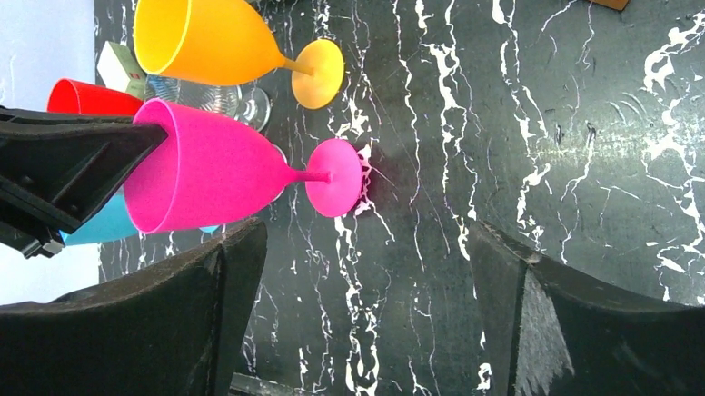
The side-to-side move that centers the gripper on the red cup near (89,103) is 0.272 meters to the left.
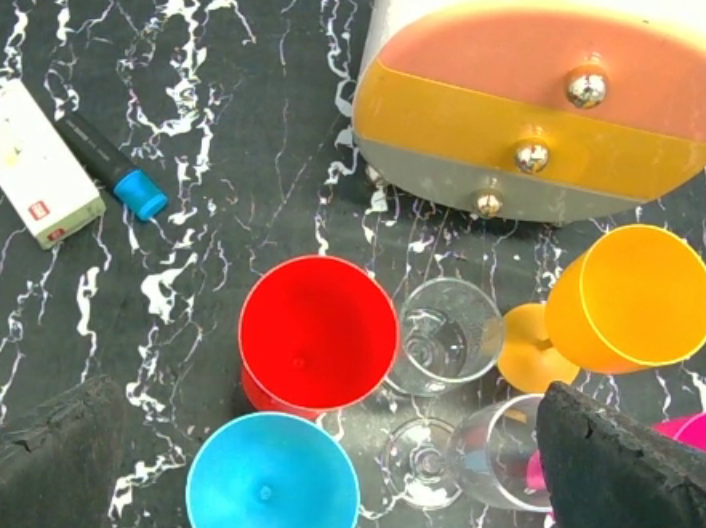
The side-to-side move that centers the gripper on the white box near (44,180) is 0.210 meters to the left.
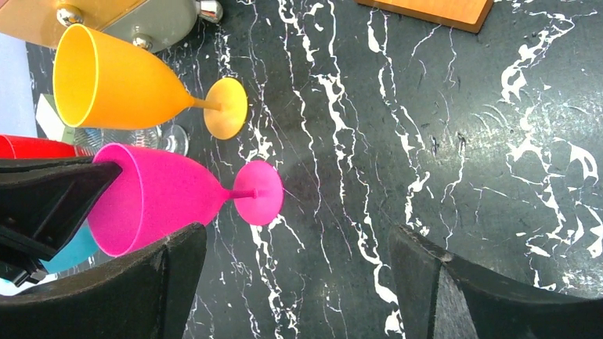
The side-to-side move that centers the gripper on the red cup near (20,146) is 0.305 meters to the left.
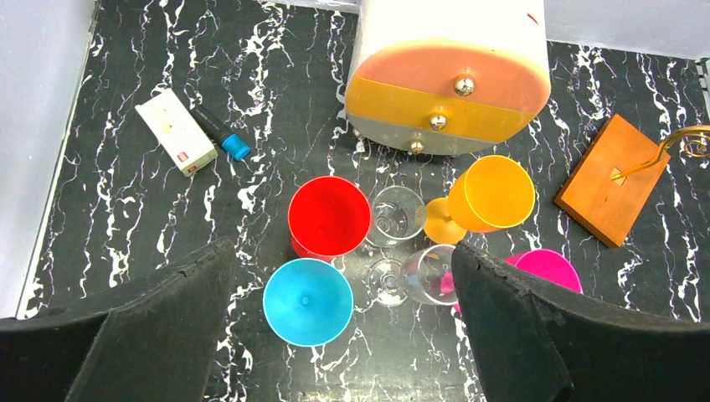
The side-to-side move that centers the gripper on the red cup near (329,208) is 0.020 meters to the left.
